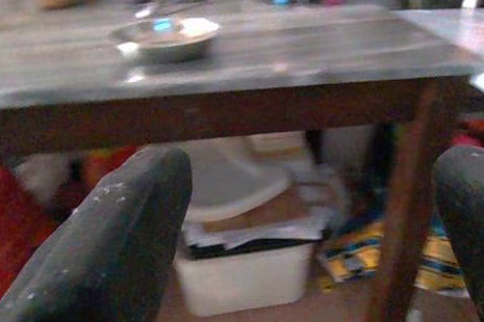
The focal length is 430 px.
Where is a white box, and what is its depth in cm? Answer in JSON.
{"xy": [264, 278], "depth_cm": 97.7}
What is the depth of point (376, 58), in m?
0.540
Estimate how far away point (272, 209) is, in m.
0.964
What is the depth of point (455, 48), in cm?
58.9
